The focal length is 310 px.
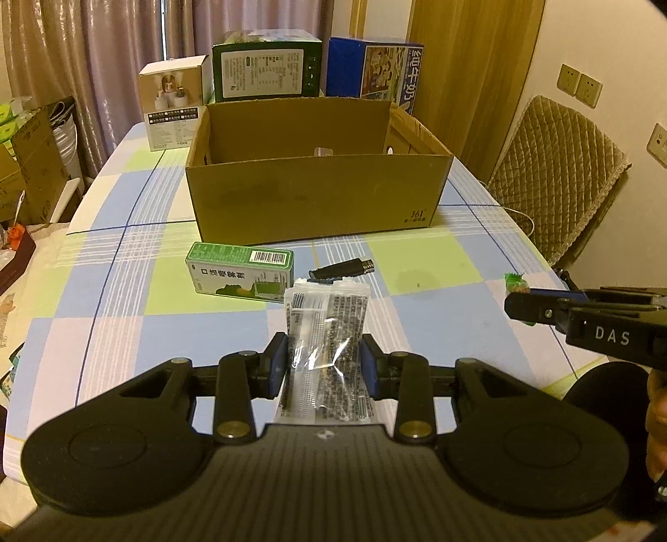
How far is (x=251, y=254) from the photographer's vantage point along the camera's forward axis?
1.050ft

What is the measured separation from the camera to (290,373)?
136mm

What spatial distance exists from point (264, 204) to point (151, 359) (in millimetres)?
220

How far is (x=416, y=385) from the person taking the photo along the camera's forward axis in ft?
0.264

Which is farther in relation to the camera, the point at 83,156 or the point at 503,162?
the point at 83,156

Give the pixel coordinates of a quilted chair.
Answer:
[558, 175]

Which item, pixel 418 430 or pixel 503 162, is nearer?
pixel 418 430

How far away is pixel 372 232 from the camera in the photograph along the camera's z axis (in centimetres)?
44.7

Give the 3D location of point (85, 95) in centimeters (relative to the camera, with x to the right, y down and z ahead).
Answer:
(-120.5, -85.1, 103.3)

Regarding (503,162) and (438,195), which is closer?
(438,195)

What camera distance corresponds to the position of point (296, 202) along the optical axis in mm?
371

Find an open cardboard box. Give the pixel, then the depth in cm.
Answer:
(316,195), 37.0 cm

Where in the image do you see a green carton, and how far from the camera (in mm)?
[240, 271], 314 mm

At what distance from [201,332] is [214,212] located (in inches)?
5.55

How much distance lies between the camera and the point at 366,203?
0.398 m

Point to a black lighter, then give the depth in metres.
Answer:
(341,269), 0.380 metres

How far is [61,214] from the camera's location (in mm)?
914

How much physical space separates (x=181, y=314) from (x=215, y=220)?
120mm

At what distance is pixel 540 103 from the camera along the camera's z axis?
2.356 feet

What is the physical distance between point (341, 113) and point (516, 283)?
431 millimetres

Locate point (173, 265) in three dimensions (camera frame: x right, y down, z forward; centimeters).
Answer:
(-19.8, 0.1, 37.2)
